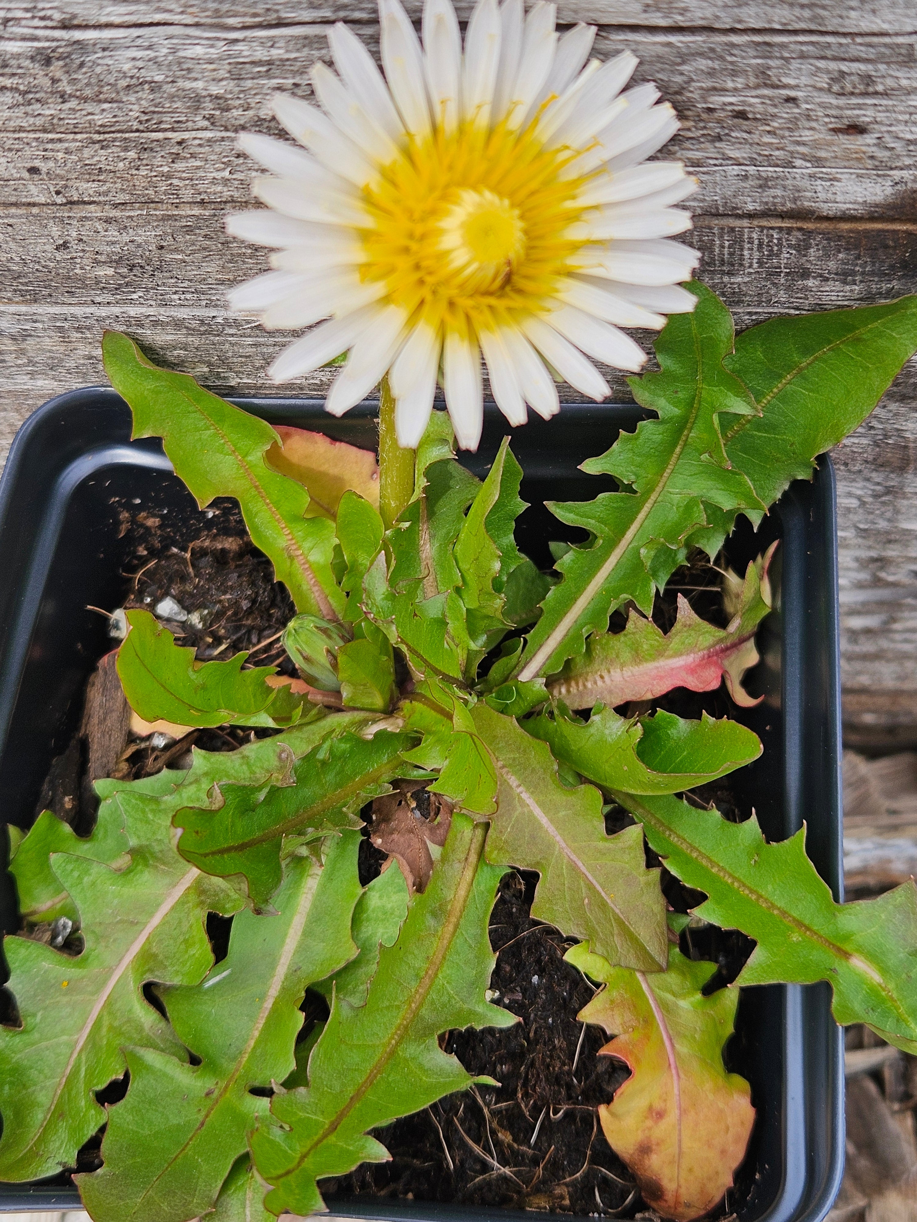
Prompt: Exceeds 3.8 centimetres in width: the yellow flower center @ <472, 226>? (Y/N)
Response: N

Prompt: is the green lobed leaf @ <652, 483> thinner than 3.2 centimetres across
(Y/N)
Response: Y

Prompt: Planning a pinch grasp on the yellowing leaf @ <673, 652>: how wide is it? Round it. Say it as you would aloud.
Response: One centimetre

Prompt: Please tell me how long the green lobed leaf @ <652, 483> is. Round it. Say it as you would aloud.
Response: Five centimetres

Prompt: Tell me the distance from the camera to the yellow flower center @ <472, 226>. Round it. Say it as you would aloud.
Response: Twelve centimetres

